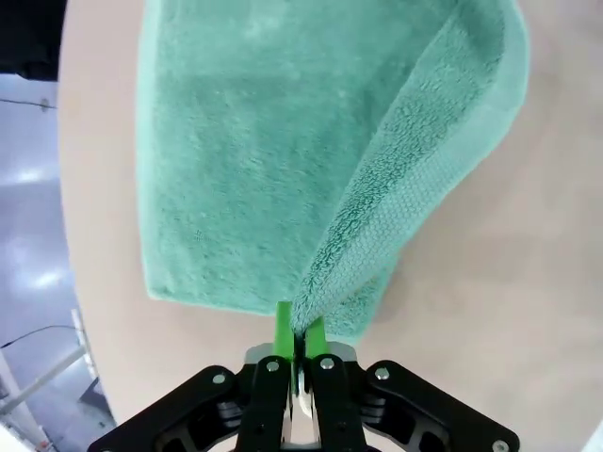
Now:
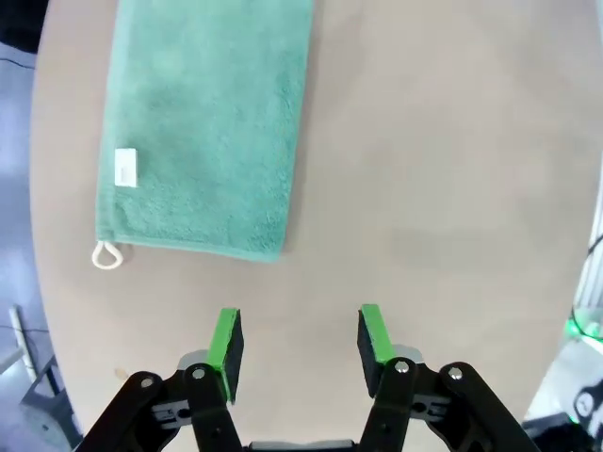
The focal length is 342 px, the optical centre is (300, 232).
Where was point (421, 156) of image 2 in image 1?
[478, 218]
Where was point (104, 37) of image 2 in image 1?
[119, 82]
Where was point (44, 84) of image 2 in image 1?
[68, 132]
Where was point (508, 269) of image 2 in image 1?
[567, 336]
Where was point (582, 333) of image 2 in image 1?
out of view
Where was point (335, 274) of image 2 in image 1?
[377, 343]
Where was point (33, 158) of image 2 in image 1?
[66, 207]
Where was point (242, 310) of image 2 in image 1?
hidden
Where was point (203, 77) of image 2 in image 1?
[225, 130]
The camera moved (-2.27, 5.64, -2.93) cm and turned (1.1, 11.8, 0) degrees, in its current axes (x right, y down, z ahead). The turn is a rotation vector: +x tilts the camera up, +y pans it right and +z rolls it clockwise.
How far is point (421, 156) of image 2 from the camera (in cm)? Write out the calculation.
Match in image 1: (478, 218)
Lens distortion: too large to triangulate
Estimated depth ≈ 26.2 cm
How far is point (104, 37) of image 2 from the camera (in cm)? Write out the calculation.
Match in image 1: (119, 82)
Lens distortion: too large to triangulate
Estimated depth ≈ 24.4 cm
